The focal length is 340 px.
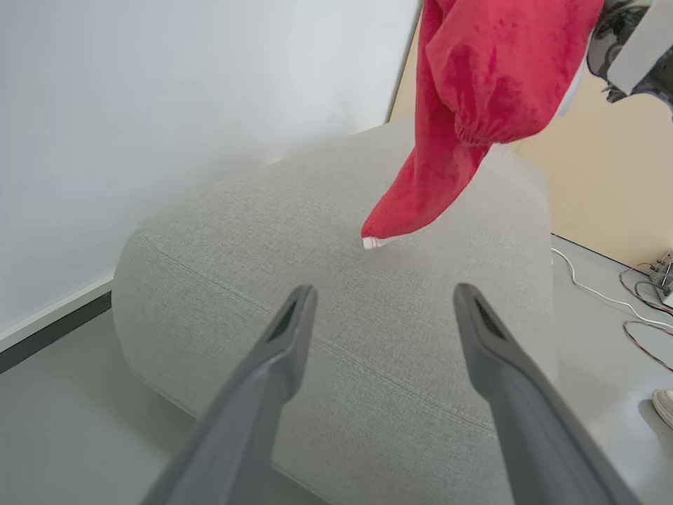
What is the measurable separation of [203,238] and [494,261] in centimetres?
38.1

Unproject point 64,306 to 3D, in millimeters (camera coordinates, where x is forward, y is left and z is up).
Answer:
(627, 470, -95)

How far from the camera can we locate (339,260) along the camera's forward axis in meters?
0.410

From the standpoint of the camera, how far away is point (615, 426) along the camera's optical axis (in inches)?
27.79

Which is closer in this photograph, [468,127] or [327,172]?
[468,127]

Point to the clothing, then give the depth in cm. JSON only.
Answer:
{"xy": [488, 71], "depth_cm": 19.4}

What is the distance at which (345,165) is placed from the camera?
61.5cm

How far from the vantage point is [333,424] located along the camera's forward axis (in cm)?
34.1

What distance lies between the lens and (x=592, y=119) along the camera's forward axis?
1.230 m

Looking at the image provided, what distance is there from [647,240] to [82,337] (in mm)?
1905

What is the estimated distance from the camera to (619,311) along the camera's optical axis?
110.0 cm

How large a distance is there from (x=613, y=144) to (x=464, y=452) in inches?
57.76

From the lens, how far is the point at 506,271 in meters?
0.460

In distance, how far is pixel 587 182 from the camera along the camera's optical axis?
1325mm

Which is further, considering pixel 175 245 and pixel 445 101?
pixel 175 245

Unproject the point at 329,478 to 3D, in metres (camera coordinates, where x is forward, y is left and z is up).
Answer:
(0.377, 0.008, -0.257)

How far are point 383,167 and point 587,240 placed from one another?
1.311 m

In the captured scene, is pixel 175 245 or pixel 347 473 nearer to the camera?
pixel 347 473
